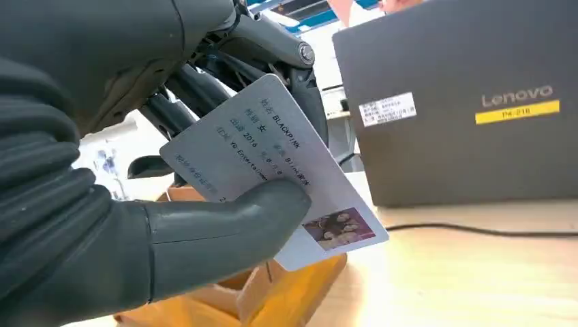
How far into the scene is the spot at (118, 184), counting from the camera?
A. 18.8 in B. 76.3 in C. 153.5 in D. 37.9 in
D

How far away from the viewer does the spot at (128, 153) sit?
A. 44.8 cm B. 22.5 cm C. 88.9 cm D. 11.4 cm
C

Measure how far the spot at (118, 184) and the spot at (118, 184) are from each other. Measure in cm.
0.4 cm

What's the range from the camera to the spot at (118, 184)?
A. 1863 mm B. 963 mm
B

